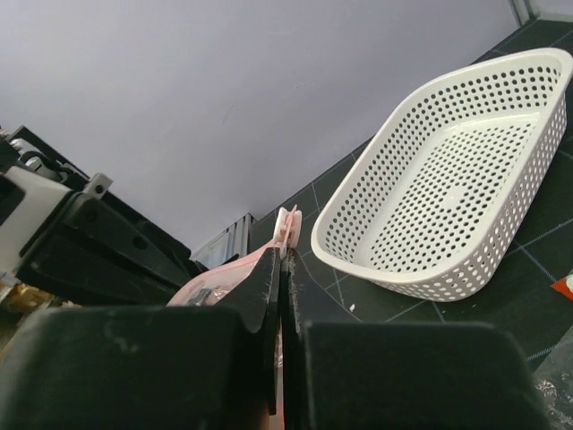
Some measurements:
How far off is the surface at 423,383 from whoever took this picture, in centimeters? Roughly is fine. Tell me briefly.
The surface at 423,383 lies at roughly 3 centimeters from the camera.

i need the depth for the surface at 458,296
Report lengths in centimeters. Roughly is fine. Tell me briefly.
The camera is separated from the surface at 458,296 by 35 centimeters.

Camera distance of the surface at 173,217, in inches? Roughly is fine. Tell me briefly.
The surface at 173,217 sits 35 inches from the camera.

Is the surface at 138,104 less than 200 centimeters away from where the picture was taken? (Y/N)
Y

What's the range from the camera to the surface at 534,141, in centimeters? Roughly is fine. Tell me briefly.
The camera sees the surface at 534,141 at a depth of 33 centimeters.

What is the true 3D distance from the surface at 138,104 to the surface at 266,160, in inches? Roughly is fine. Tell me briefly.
The surface at 138,104 and the surface at 266,160 are 12 inches apart.

